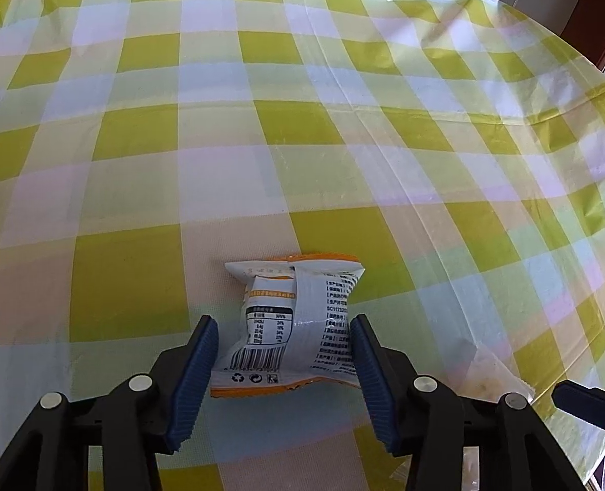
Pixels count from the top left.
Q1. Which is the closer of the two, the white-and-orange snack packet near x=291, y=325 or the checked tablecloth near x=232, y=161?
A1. The white-and-orange snack packet.

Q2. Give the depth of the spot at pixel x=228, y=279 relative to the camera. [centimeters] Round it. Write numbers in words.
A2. Fourteen centimetres.

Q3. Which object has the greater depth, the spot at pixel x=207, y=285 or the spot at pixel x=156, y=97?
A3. The spot at pixel x=156, y=97.

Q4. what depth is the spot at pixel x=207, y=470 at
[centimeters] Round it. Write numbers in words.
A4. Nine centimetres.

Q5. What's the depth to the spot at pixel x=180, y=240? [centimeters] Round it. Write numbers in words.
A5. Fifteen centimetres.

